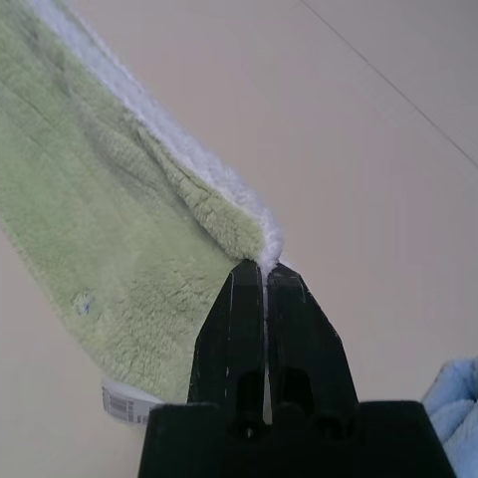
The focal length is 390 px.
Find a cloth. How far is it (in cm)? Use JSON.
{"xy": [130, 224], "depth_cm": 17.9}
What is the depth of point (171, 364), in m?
0.157
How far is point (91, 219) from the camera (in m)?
0.181
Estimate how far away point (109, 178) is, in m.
0.189
